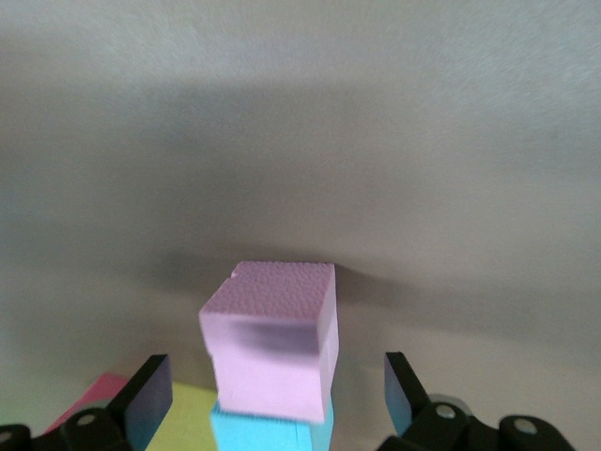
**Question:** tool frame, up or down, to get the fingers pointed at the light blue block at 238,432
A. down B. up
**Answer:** A

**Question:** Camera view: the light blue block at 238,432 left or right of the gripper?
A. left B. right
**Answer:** A

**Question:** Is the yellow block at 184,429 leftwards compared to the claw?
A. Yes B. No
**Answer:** A

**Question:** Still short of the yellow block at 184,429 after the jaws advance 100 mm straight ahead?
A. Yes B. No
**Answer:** B

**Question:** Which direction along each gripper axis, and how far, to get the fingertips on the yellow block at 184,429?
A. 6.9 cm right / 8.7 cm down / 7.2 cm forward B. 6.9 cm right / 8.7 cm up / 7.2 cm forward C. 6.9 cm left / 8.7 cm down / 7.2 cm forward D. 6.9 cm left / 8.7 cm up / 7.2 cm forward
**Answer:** C

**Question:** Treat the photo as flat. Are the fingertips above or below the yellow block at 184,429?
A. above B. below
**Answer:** A

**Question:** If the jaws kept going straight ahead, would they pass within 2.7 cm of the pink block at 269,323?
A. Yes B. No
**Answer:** A

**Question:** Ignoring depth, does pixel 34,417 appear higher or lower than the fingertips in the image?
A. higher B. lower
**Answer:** B

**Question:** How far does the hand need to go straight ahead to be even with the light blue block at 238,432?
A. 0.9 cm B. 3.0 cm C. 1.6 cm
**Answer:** B

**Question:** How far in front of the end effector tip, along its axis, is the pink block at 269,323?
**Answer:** 0.7 cm

